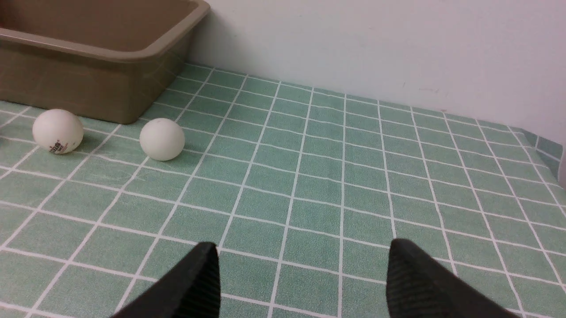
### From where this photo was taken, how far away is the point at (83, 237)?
about 11.8 inches

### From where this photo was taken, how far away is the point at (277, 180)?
about 15.5 inches

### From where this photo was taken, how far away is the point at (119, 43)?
about 21.7 inches

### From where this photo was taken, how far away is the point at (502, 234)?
about 15.1 inches

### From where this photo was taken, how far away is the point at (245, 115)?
about 19.2 inches

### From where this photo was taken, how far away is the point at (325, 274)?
about 12.2 inches

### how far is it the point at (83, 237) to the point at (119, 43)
about 13.6 inches

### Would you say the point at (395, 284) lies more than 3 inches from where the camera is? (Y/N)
Y

